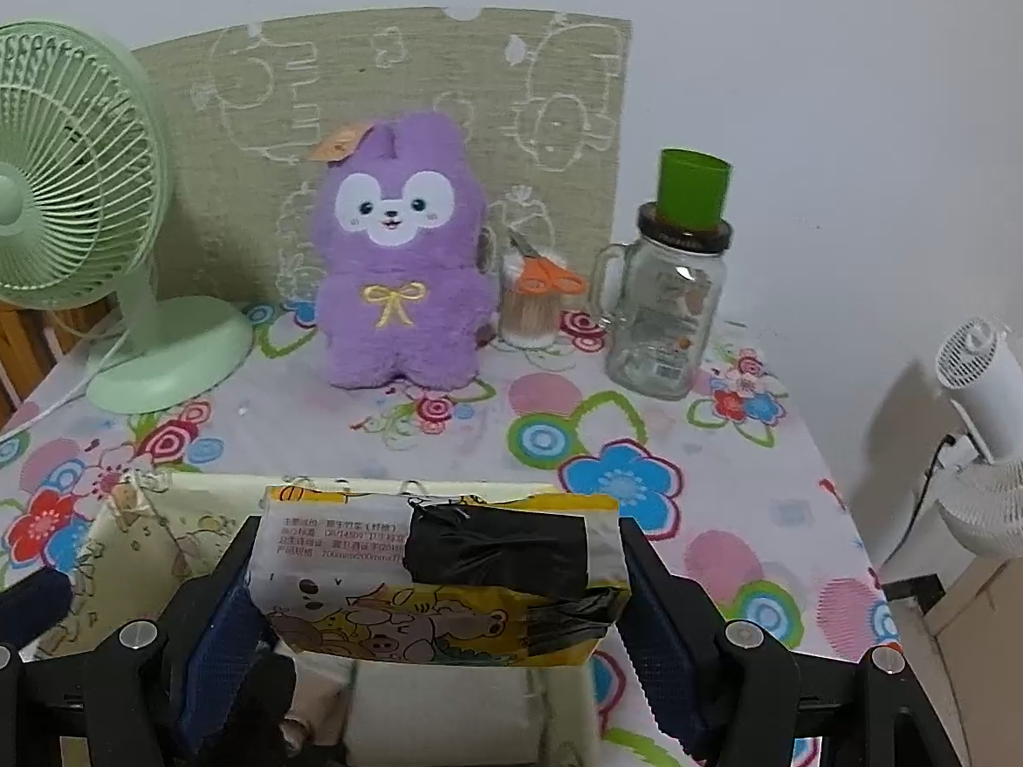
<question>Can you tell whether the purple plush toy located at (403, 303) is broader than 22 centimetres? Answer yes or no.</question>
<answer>no</answer>
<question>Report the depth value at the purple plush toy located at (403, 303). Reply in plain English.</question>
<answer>I'd estimate 38.8 centimetres.</answer>
